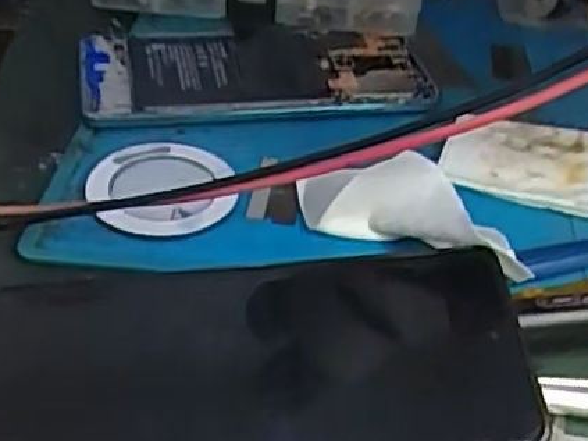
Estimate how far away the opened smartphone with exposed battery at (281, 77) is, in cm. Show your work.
Edges: (80, 75), (423, 66)
Actual span ~ 16.7 cm
Span in the image = sqrt((423 - 80)**2 + (75 - 66)**2) = 343 px
Focal length ~ 860 px
Distance = focal length * actual span / span in the image = 860 * 16.7 / 343 = 41.9 cm
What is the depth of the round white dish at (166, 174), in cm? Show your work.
Edges: (84, 196), (237, 196)
Actual span ~ 5.9 cm
Span in the image = 237 - 84 = 153 px
Distance = focal length * actual span / span in the image = 860 * 5.9 / 153 = 33.2 cm
